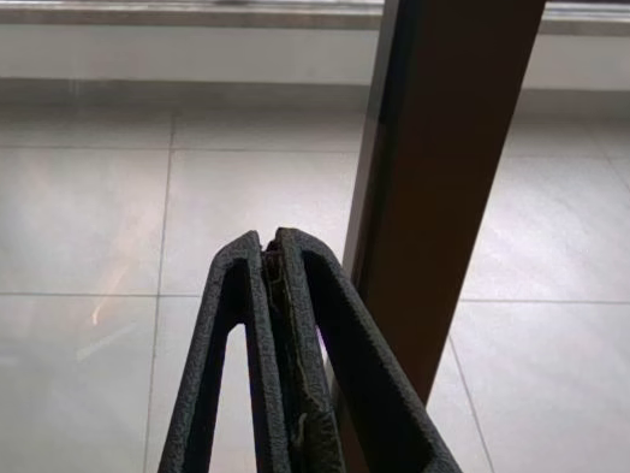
What is the distance between the point at column 416, row 358 and the point at column 487, row 151, measured point to point, in centimetres? Leave out the unit.
Answer:
24.2
Tell me: the point at column 438, row 184 or the point at column 416, row 358, which is nearer the camera?
Answer:
point at column 438, row 184
How far away from the viewer does the point at column 489, row 90 sit, in centimetres? Leave out the unit.
Answer:
62.4
How far does the camera sit from the point at column 487, row 151, in centimetres? Leave out the unit.
Answer:
65.7
Depth reading at the point at column 453, row 108, in centimetres? Leave out the unit.
Answer:
63.0
What depth does the camera see the point at column 511, row 3 at, in centimetres? Leave out the unit.
Answer:
58.2
